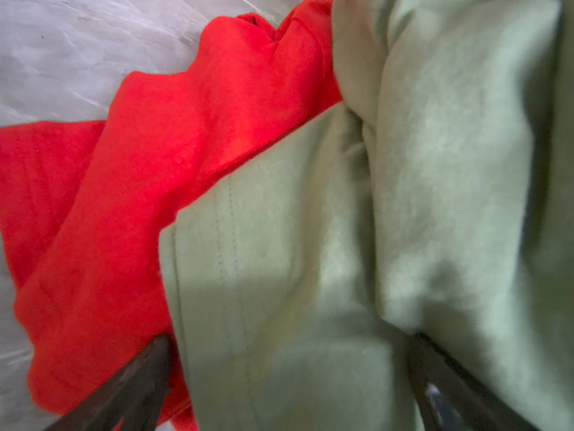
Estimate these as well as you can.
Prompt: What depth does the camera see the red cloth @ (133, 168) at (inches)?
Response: 4.7 inches

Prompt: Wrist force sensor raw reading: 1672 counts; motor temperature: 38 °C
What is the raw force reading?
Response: 1672 counts

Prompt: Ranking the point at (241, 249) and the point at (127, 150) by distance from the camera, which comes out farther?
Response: The point at (127, 150)

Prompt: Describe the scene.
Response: A crumpled bright red fabric lies on a pale grey, shiny surface, partly covered by a sage green fabric with a stitched hem. The green fabric is bunched up on the right. Two dark, blurry gripper tips show at the bottom edge.

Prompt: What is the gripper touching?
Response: It seems to be touching the green fabric

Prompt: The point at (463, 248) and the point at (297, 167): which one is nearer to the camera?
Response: The point at (463, 248)

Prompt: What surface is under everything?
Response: A shiny, pale grey surface

